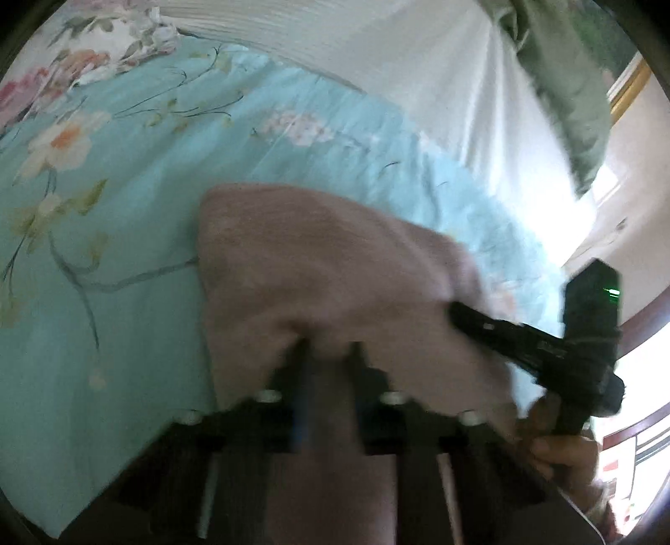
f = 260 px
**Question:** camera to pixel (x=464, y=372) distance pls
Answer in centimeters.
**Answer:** 16.3

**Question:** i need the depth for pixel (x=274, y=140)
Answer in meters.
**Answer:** 0.240

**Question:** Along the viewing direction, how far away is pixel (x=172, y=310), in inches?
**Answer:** 5.3

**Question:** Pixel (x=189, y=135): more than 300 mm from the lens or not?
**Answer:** no

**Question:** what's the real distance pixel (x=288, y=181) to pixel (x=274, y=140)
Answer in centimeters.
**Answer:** 6.0

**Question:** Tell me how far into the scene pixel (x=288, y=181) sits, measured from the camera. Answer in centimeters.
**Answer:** 22.8

